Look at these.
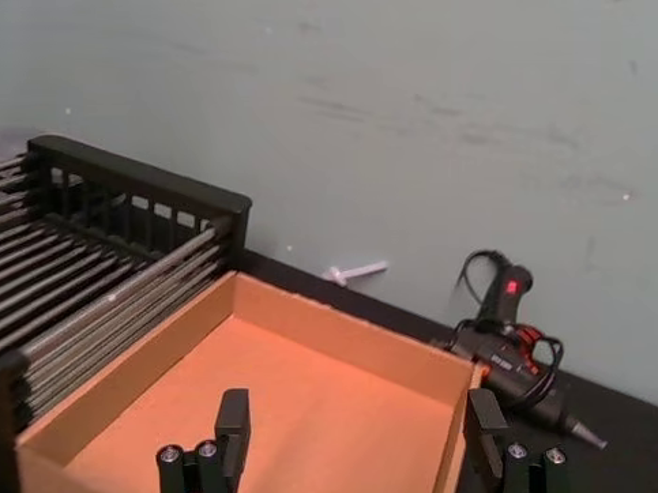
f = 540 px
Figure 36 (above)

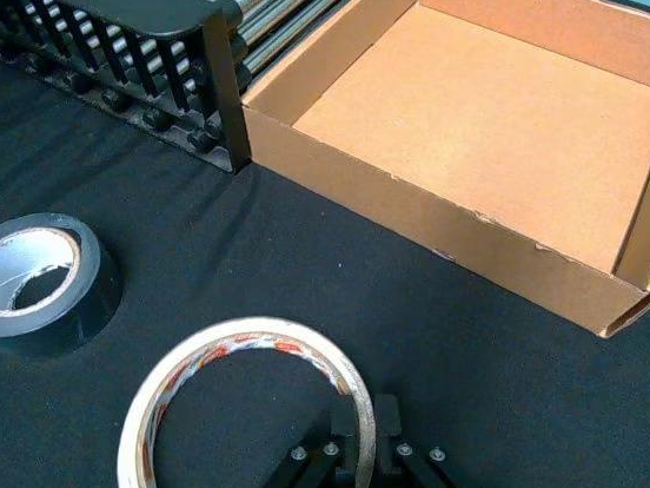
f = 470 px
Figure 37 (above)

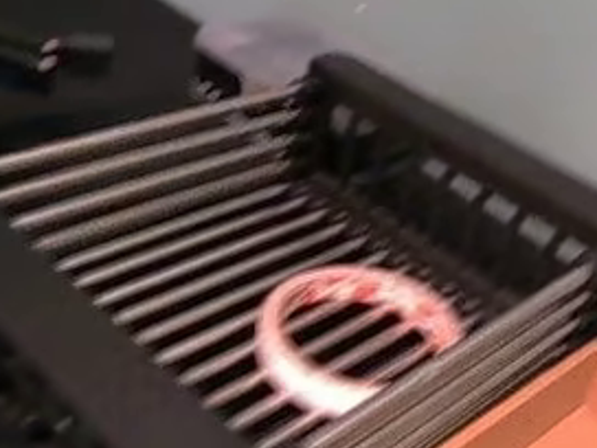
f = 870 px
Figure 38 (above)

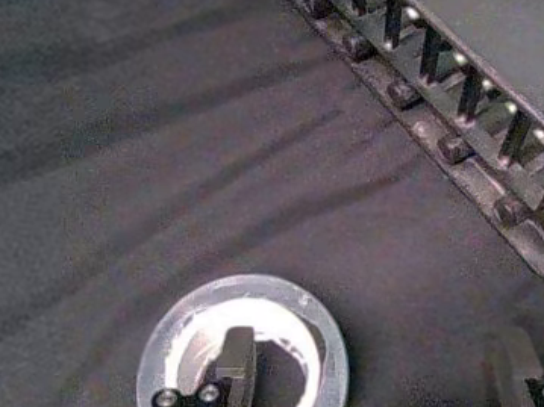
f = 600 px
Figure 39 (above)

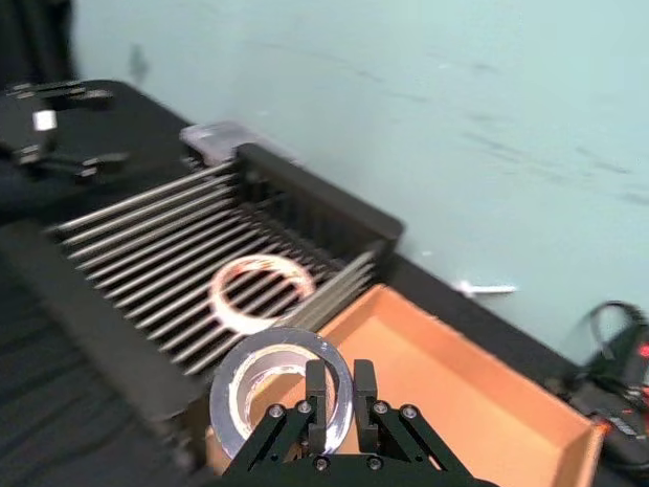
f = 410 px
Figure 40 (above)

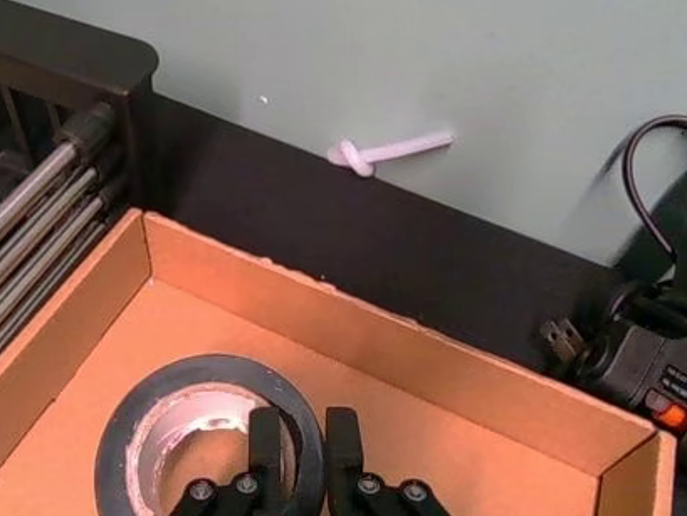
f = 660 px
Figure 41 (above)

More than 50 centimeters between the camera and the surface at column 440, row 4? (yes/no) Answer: no
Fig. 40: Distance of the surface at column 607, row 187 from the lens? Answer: It's roughly 33.3 centimeters from the lens.
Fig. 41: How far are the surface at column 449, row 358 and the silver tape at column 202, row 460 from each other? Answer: Looks like 9.4 centimeters.
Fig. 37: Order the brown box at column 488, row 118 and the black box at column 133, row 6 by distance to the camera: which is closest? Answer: That's the black box.
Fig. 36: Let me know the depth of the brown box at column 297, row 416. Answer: It's roughly 35.4 centimeters from the lens.
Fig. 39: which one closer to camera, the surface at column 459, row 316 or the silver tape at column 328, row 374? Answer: Looks like the silver tape at column 328, row 374.
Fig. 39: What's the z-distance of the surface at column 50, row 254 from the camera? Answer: Estimated at 23.2 centimeters.
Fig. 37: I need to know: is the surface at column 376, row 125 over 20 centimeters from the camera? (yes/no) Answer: yes
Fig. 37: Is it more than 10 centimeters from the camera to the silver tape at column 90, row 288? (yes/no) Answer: yes
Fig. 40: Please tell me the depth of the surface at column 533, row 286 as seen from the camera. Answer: Approximately 40.7 centimeters.
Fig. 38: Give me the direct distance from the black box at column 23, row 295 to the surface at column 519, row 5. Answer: roughly 35.2 centimeters
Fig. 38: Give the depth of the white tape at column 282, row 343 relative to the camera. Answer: The depth is 37.5 centimeters.
